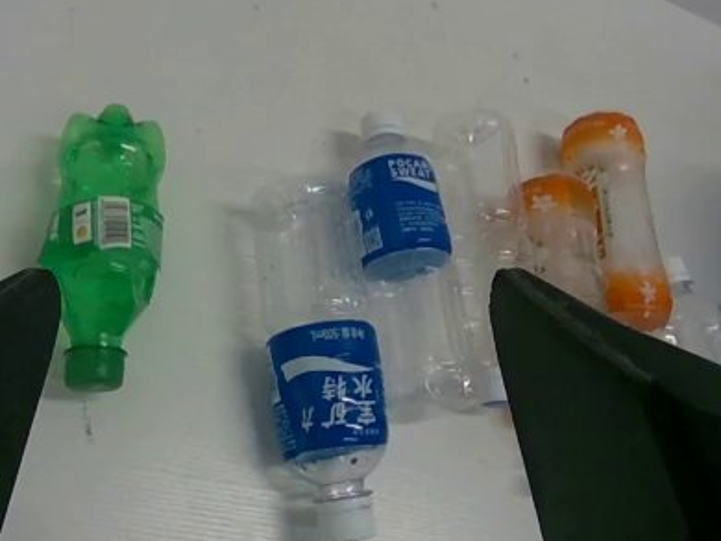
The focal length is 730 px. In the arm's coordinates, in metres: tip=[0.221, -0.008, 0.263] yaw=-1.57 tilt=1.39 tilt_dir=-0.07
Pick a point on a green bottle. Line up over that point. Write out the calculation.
Green bottle: pixel (102, 240)
Where the gripper would land: (96, 465)
Error right in the image ≈ -0.018 m
Error up in the image ≈ 0.102 m
Image right, in the arm's axes = (cos(yaw), sin(yaw)) = (cos(-1.57), sin(-1.57)) = (0.001, -1.000)
Image up, in the arm's axes = (-sin(yaw), cos(yaw)) = (1.000, 0.001)
Move = error right · image right + error up · image up = -0.018 · (0.001, -1.000) + 0.102 · (1.000, 0.001) = (0.102, 0.018) m
New position = tip + move = (0.221, -0.008) + (0.102, 0.018) = (0.323, 0.010) m
Distance to move = √(0.102² + 0.018²) = 0.104 m
Already lined up (within 0.02 m)? 0.104 ≥ 0.02, so no
